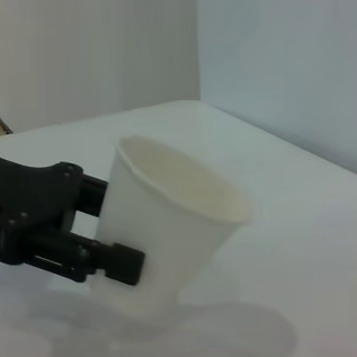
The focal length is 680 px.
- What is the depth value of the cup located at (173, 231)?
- roughly 13.3 in
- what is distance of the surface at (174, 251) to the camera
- roughly 13.5 in
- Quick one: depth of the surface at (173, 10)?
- roughly 40.1 in
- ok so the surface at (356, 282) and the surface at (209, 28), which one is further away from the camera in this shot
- the surface at (209, 28)
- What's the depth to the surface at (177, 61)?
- roughly 40.9 in
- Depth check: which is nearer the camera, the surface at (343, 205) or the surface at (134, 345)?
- the surface at (134, 345)
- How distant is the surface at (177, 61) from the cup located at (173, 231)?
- roughly 28.7 in
